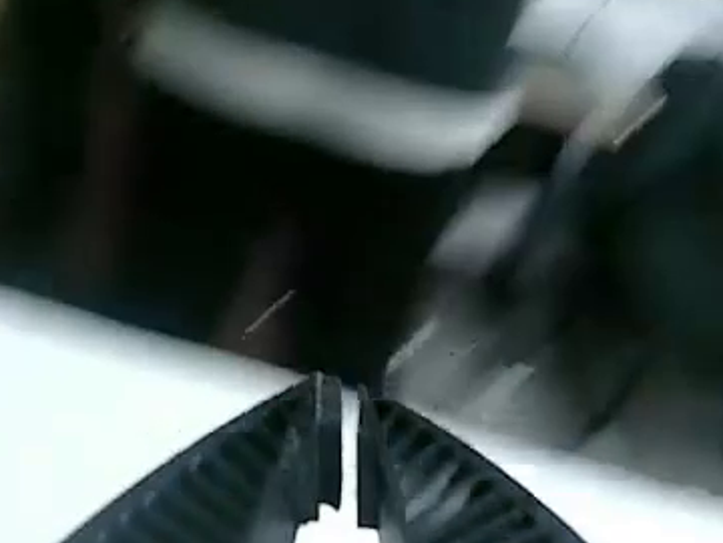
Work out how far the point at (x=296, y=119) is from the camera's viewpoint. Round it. Its depth is about 93 cm.
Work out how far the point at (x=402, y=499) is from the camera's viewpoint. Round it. Its depth is about 11 cm.
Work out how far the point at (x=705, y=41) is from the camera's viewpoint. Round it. Its depth is about 195 cm.
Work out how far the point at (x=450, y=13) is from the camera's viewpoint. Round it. Its depth is about 86 cm.
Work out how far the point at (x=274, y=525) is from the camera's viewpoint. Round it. Its depth is about 11 cm.
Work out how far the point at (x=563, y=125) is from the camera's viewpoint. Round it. Its depth is about 188 cm.
